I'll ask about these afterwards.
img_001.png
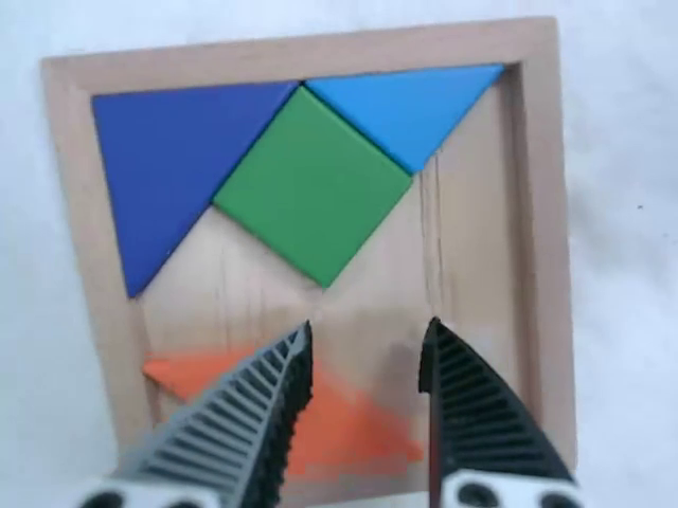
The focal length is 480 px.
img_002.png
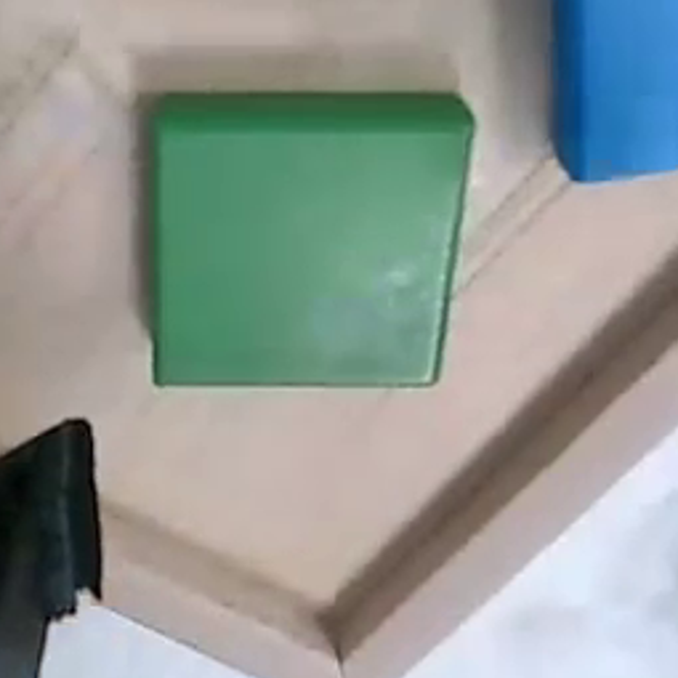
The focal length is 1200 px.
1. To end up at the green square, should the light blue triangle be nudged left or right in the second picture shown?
Left.
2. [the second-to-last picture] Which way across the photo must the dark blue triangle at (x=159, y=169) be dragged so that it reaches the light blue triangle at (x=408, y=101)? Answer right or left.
Right.
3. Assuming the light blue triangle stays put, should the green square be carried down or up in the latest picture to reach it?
Up.
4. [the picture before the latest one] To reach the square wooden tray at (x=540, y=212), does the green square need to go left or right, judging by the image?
Right.
